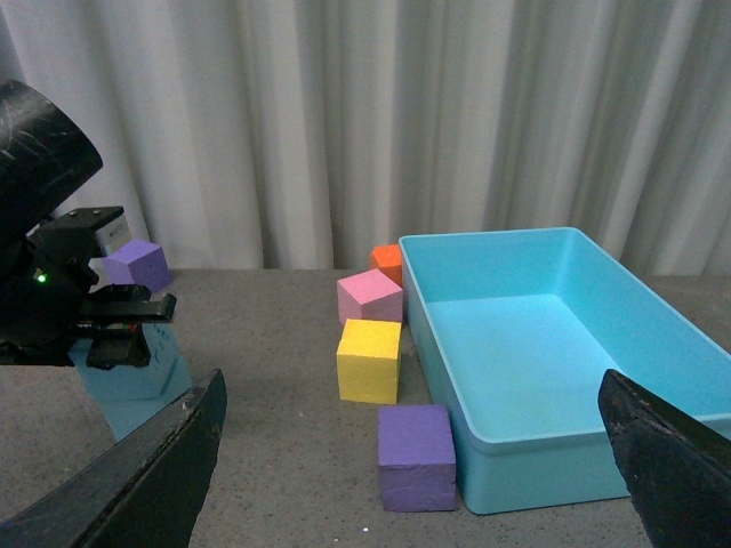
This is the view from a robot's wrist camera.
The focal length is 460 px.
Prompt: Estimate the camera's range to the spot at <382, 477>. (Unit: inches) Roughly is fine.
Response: 13 in

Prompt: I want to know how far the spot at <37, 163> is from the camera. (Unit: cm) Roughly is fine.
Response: 22 cm

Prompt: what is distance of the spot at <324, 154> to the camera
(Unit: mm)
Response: 641 mm

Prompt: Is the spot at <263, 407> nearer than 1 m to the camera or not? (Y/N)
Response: Y

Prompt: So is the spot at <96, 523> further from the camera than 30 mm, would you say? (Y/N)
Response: Y

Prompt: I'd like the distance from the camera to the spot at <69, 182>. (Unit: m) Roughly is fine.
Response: 0.23 m

